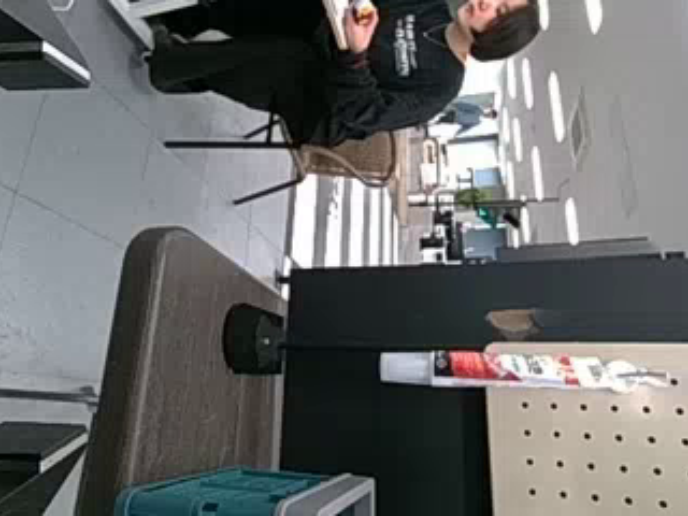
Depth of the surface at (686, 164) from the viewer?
About 3.291 metres
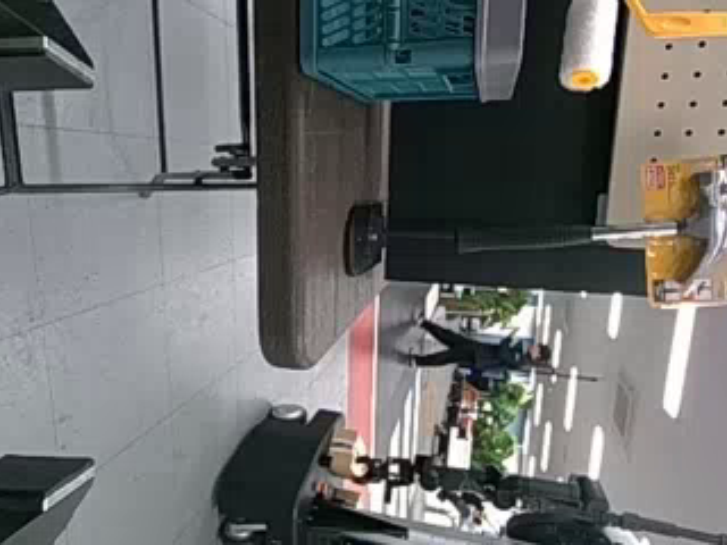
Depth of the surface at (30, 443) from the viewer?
About 0.901 metres
